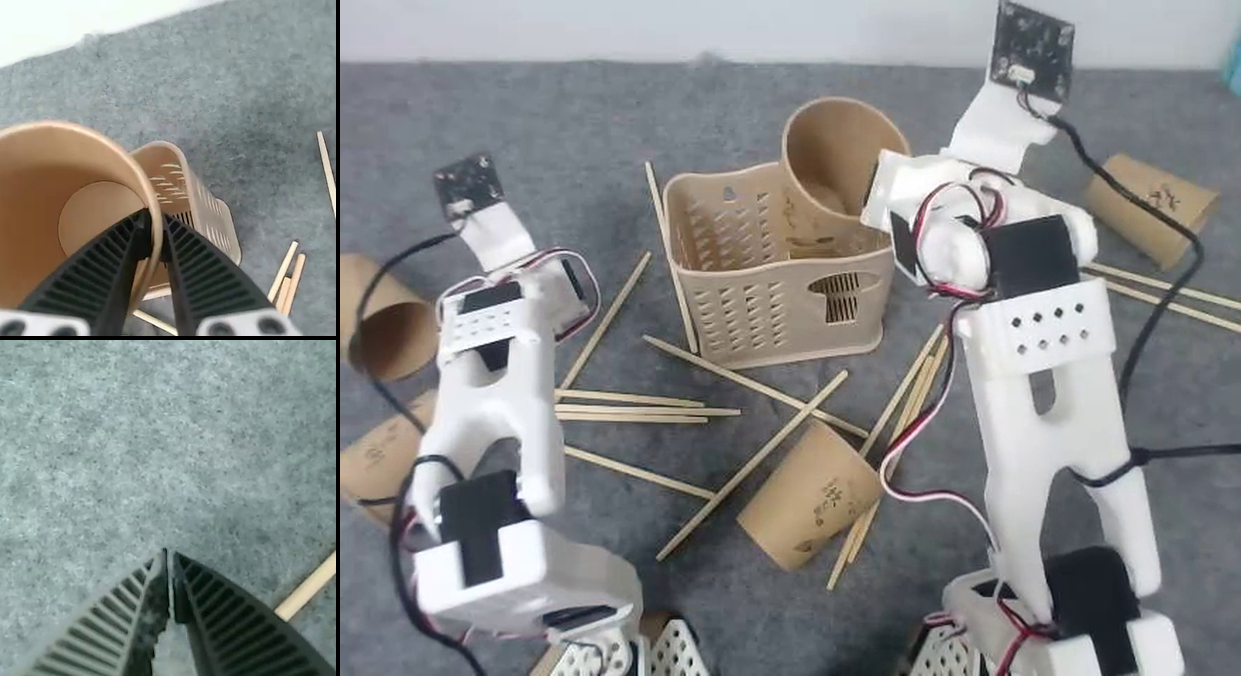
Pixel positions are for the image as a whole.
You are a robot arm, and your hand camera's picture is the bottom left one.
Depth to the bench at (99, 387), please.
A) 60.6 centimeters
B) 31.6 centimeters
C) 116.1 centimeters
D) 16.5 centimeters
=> D) 16.5 centimeters
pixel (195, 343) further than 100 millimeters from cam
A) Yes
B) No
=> A) Yes
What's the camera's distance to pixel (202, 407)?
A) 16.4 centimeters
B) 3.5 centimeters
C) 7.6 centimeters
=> A) 16.4 centimeters
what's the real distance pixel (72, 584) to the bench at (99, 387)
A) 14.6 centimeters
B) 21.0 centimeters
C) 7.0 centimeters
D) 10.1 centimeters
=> C) 7.0 centimeters
